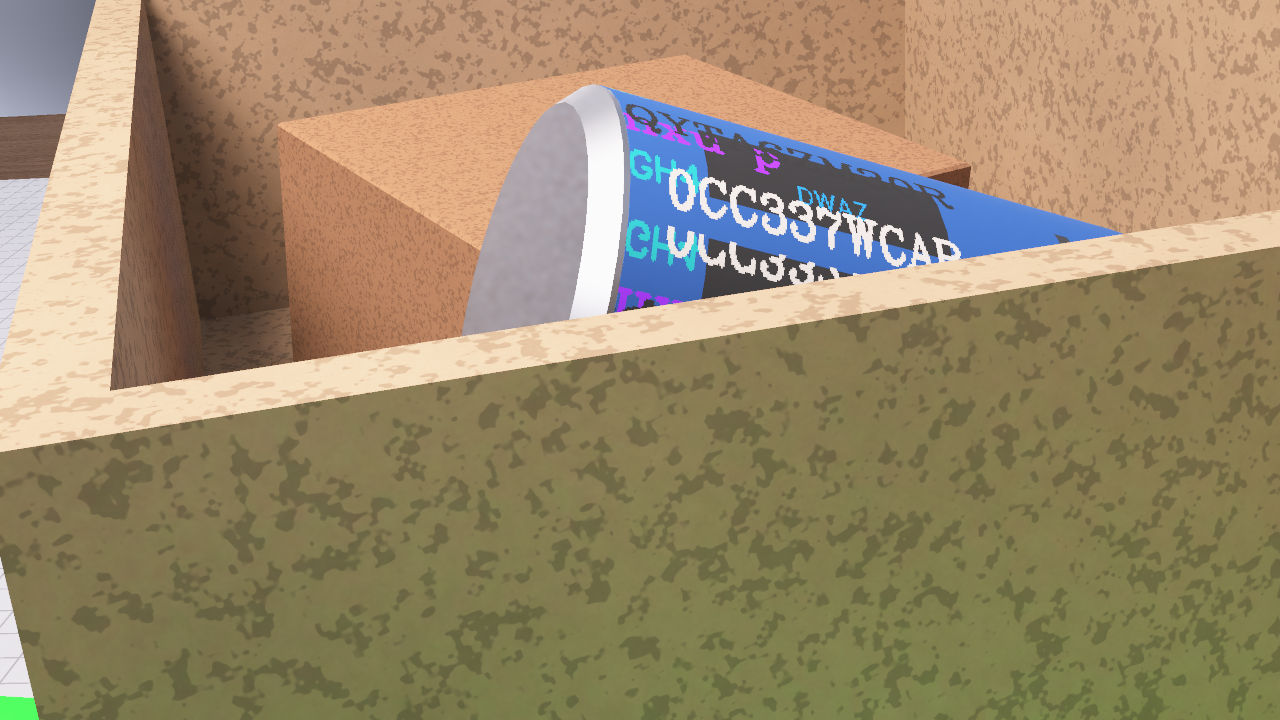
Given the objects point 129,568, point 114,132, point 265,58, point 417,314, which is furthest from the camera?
point 265,58

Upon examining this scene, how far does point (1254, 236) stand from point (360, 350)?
0.223 metres

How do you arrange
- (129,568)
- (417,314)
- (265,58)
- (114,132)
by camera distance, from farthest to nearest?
(265,58) > (417,314) > (114,132) > (129,568)

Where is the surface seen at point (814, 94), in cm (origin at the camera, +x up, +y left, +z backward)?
(10.0, -6.6, -60.6)

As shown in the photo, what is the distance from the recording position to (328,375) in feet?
0.636

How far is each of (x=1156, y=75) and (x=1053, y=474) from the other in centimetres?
26.6

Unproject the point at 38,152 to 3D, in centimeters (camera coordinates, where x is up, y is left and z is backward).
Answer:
(57.4, 166.4, -444.2)

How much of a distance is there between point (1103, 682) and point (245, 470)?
0.127 meters

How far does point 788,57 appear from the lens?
0.598 m

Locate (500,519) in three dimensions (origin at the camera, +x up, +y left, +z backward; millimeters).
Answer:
(-20, 17, -198)

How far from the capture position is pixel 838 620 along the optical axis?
217mm

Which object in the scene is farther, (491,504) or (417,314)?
(417,314)

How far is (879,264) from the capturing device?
0.246 metres

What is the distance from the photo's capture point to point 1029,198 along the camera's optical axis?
533 mm

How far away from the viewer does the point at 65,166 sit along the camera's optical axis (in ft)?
0.992

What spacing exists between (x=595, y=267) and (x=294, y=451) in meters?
0.059

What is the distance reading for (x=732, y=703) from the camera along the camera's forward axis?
21.7 centimetres

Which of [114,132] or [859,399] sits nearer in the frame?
[859,399]

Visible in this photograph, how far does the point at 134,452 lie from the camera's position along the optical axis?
0.183m

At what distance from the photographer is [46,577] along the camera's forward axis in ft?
0.607

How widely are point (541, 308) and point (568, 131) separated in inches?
1.15

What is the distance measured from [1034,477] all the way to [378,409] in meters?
0.090

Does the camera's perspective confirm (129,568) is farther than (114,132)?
No
